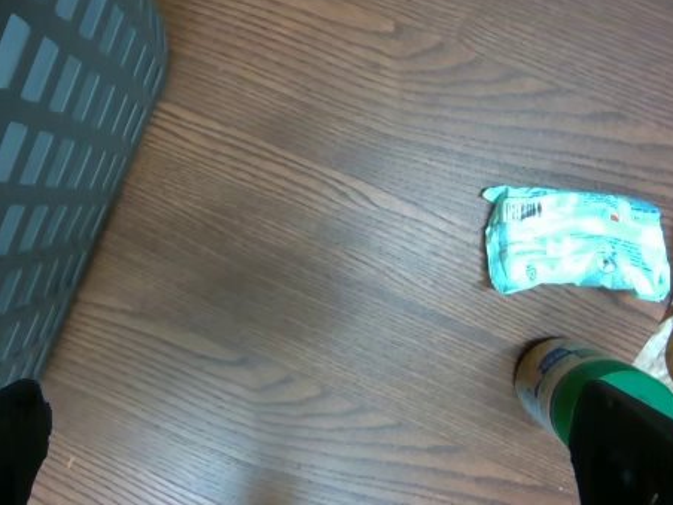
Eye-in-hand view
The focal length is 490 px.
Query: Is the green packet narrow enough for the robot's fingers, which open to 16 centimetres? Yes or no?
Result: yes
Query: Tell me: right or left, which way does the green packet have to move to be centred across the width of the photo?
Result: left
